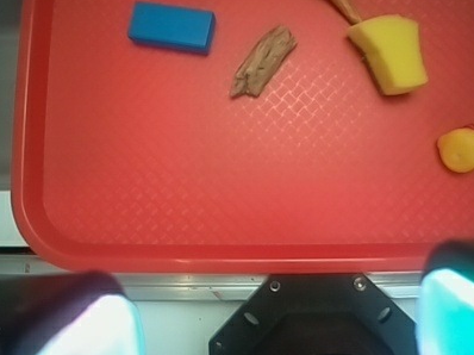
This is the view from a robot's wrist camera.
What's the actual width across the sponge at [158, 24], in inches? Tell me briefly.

The sponge at [158, 24] measures 1.3 inches across.

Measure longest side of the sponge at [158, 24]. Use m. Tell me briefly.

The maximum extent of the sponge at [158, 24] is roughly 0.063 metres.

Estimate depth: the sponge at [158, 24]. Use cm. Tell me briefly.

The z-distance from the camera to the sponge at [158, 24] is 29.4 centimetres.

